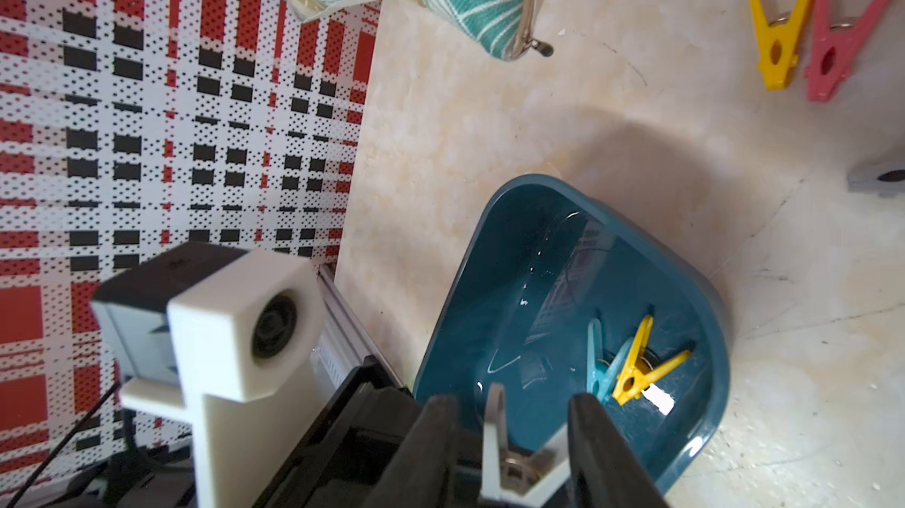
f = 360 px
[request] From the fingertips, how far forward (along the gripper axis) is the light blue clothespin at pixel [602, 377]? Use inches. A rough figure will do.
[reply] About 4 in
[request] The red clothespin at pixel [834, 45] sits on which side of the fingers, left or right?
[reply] Right
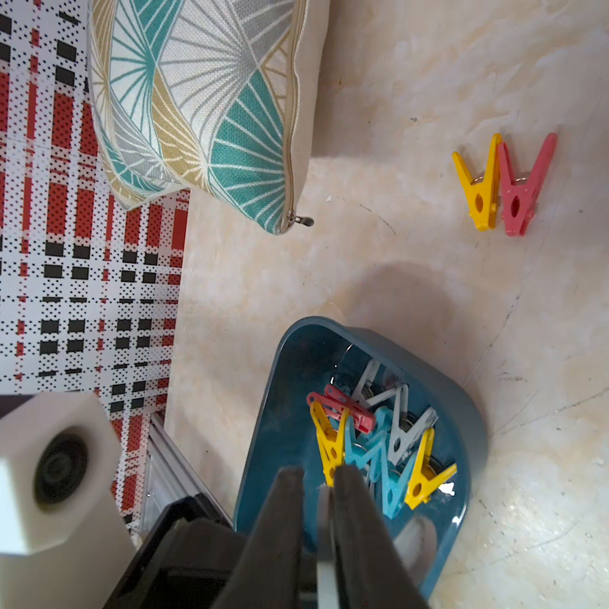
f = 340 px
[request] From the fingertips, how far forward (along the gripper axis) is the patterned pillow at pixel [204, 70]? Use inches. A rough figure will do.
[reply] About 8 in
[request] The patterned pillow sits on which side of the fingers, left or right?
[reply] Left
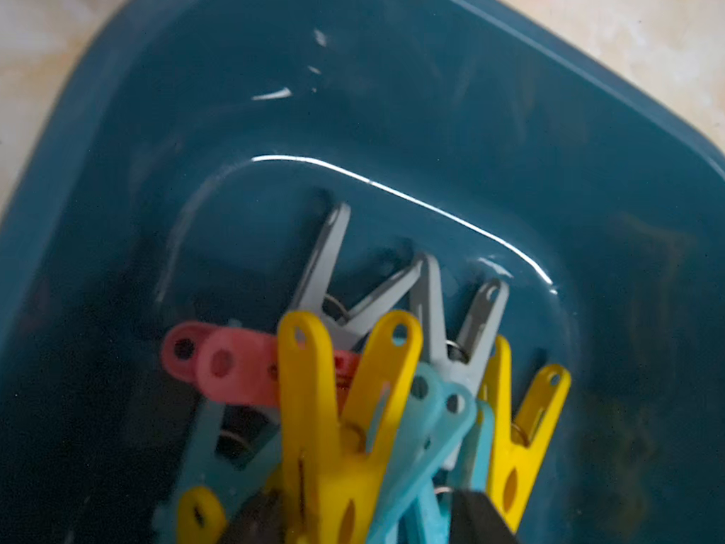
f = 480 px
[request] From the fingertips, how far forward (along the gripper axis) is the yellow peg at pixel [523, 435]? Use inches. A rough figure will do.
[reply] About 2 in
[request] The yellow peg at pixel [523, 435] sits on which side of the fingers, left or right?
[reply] Right
